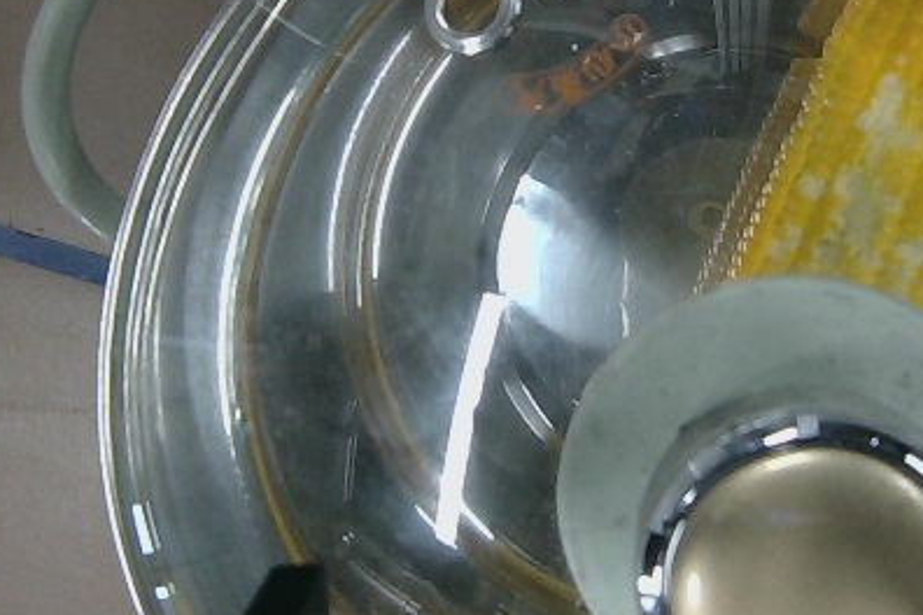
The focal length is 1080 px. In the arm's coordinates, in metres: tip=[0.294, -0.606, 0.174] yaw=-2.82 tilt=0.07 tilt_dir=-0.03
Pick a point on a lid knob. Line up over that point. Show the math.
Lid knob: pixel (816, 576)
Spot straight below the gripper: (651, 581)
Offset right in the picture ~ 0.021 m
Offset up in the picture ~ 0.011 m
Picture right, in the arm's axes = (cos(yaw), sin(yaw)) = (cos(-2.82), sin(-2.82)) = (-0.949, -0.316)
Picture up, in the arm's axes = (-sin(yaw), cos(yaw)) = (0.316, -0.949)
Move = offset right * picture right + offset up * picture up = 0.021 * (-0.949, -0.316) + 0.011 * (0.316, -0.949) = (-0.016, -0.017) m
New position = tip + move = (0.294, -0.606) + (-0.016, -0.017) = (0.278, -0.623) m
Distance to move = sqrt((-0.016)**2 + (-0.017)**2) = 0.023 m
Lined up to begin with (within 0.02 m)? 0.023 >= 0.02, so no
